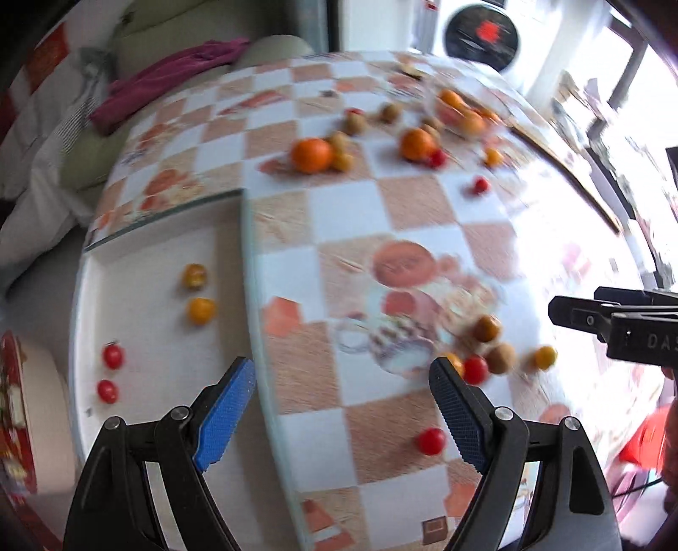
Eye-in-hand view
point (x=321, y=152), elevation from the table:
25 millimeters
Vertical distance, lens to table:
185 millimeters
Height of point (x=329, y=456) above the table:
0 millimeters
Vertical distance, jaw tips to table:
51 millimeters
